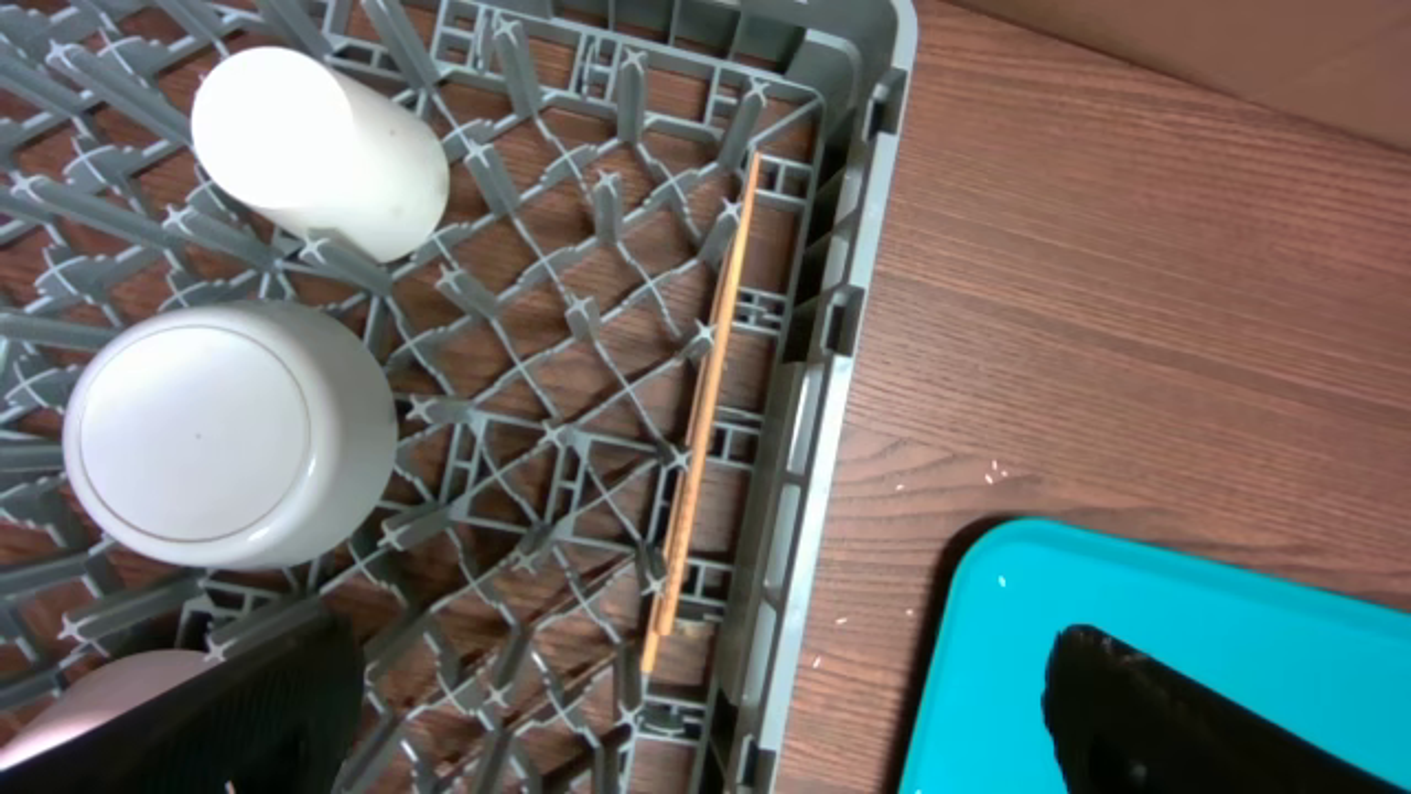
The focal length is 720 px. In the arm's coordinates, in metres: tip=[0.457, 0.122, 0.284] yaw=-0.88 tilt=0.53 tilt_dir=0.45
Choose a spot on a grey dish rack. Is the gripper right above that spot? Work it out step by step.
Grey dish rack: pixel (128, 241)
Spot straight below the gripper: (630, 495)
Gap right in the image ≈ -0.228 m
Gap up in the image ≈ 0.115 m
Image right, in the arm's axes = (cos(yaw), sin(yaw)) = (cos(-0.88), sin(-0.88)) = (0.637, -0.771)
Image up, in the arm's axes = (-sin(yaw), cos(yaw)) = (0.771, 0.637)
Move = gap right × image right + gap up × image up = -0.228 × (0.637, -0.771) + 0.115 × (0.771, 0.637) = (-0.057, 0.249) m
Target = tip + move = (0.457, 0.122) + (-0.057, 0.249) = (0.400, 0.371) m
Distance to move = √((-0.057)² + 0.249²) = 0.255 m
Lined up (within 0.02 m)? 0.255 ≥ 0.02, so no
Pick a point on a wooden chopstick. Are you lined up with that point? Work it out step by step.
Wooden chopstick: pixel (728, 290)
Spot straight below the gripper: (630, 495)
Gap right in the image ≈ 0.043 m
Gap up in the image ≈ 0.099 m
Image right, in the arm's axes = (cos(yaw), sin(yaw)) = (cos(-0.88), sin(-0.88)) = (0.637, -0.771)
Image up, in the arm's axes = (-sin(yaw), cos(yaw)) = (0.771, 0.637)
Move = gap right × image right + gap up × image up = 0.043 × (0.637, -0.771) + 0.099 × (0.771, 0.637) = (0.104, 0.030) m
Target = tip + move = (0.457, 0.122) + (0.104, 0.030) = (0.561, 0.152) m
Distance to move = √(0.104² + 0.030²) = 0.108 m
Lined up (within 0.02 m)? 0.108 ≥ 0.02, so no
